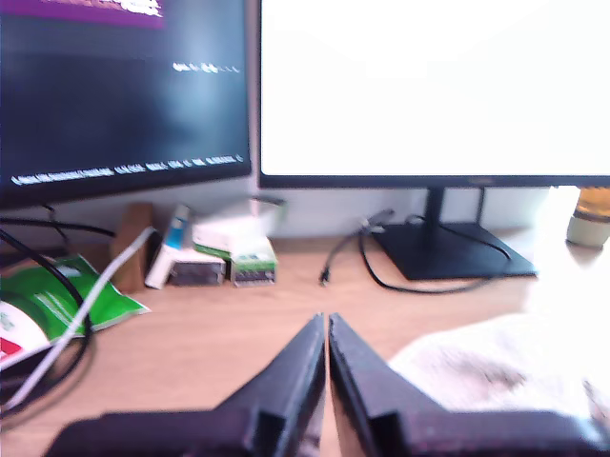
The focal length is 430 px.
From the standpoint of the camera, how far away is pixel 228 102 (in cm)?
44.0

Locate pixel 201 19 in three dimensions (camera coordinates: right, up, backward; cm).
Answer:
(-10.2, 19.8, -40.1)

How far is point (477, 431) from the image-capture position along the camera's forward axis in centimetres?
5.4

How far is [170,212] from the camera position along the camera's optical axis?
589mm

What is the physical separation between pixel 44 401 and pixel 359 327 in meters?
0.269

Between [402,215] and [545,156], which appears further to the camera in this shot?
[402,215]

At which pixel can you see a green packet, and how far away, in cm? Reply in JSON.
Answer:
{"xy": [58, 305], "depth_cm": 39.4}

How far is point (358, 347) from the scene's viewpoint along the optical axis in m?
0.107

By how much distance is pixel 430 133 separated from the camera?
1.650 ft

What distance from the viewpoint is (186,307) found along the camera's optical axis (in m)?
0.444

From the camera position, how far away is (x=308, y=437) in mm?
100

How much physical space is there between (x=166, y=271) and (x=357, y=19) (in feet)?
1.098

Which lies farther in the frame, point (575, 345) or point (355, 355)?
point (575, 345)

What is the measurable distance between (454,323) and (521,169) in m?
0.228

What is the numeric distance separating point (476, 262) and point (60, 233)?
0.538 metres

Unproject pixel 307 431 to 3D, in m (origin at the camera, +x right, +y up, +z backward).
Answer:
(-0.001, -0.045, -0.097)

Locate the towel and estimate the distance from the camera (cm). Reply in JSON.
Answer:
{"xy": [496, 371], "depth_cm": 37.5}

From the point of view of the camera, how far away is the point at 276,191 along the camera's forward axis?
0.610 m

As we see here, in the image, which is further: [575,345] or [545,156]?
[545,156]
